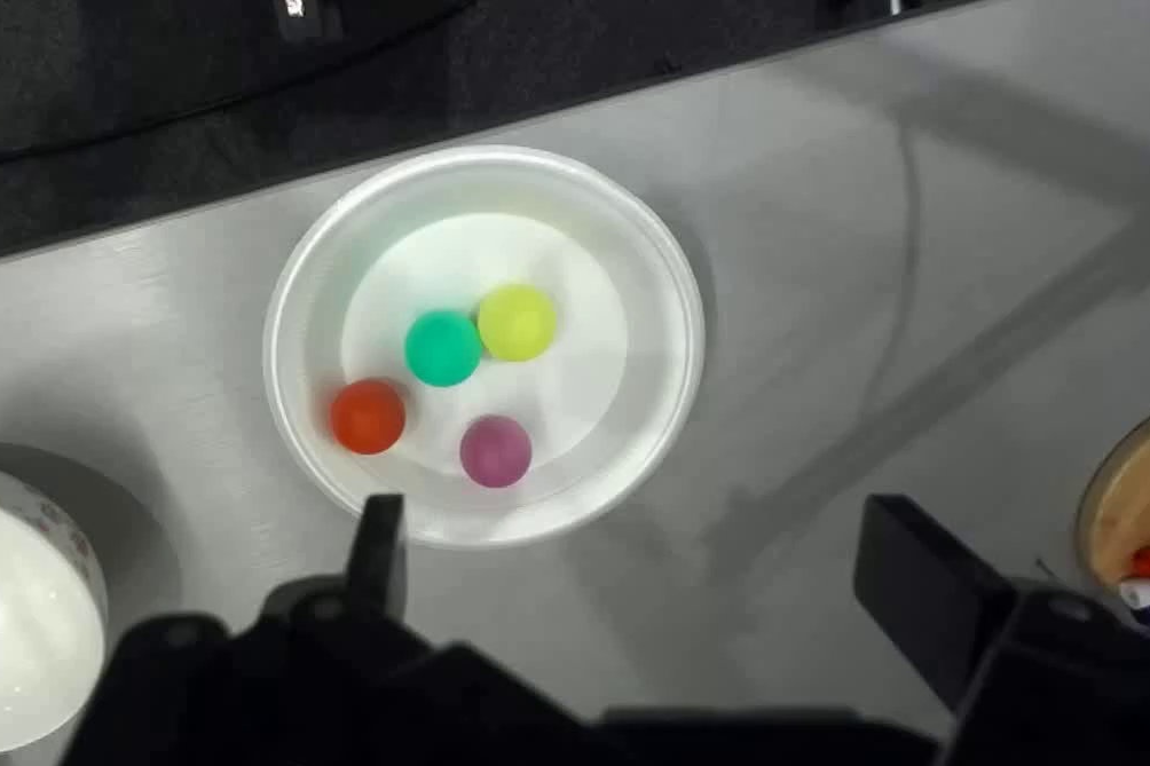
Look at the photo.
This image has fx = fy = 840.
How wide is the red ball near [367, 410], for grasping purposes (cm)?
3.9
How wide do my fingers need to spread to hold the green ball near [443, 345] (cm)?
3.9
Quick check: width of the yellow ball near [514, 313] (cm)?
3.9
